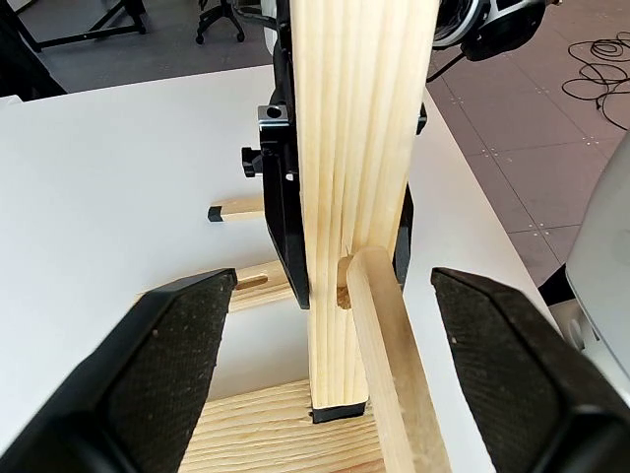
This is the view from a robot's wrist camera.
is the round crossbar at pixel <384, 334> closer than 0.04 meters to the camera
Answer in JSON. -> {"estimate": false}
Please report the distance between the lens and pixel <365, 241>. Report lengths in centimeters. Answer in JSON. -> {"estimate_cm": 12.0}
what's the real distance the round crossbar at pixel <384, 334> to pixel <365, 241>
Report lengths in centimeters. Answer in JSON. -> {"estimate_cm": 3.9}
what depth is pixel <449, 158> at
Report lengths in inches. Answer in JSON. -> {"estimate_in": 14.7}
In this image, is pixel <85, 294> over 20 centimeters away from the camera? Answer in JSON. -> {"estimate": true}
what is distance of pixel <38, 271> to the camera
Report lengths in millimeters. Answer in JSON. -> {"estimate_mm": 317}
